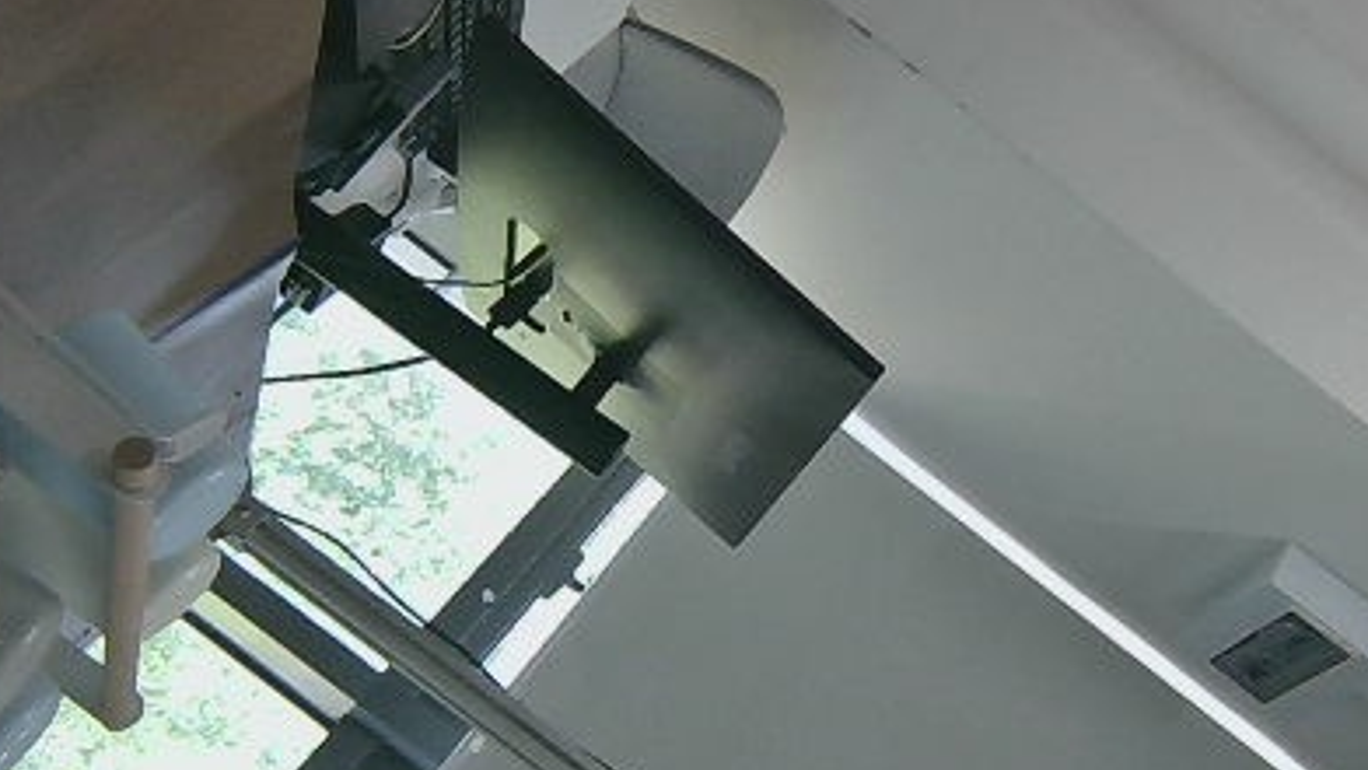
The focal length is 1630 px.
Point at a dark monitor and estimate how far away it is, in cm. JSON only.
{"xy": [638, 295], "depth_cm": 107.1}
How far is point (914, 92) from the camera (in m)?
2.354
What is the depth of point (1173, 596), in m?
2.836
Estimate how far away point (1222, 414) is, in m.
2.471
